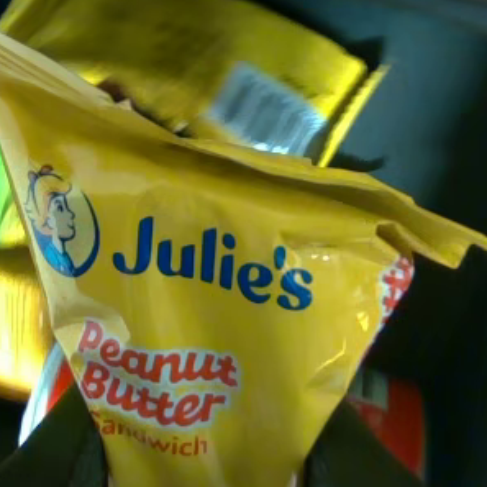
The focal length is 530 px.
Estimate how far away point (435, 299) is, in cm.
16.5
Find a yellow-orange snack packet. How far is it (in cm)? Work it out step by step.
Position in the image: (215, 246)
Edges: (104, 448), (228, 142)
Apparent size = sqrt((228 - 104)^2 + (448 - 142)^2) = 330 px
Actual size: about 4.2 cm
Depth = focal length * actual size / apparent size = 530 * 4.2 / 330 = 6.7 cm
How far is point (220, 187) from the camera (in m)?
0.065
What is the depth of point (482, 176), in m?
0.149
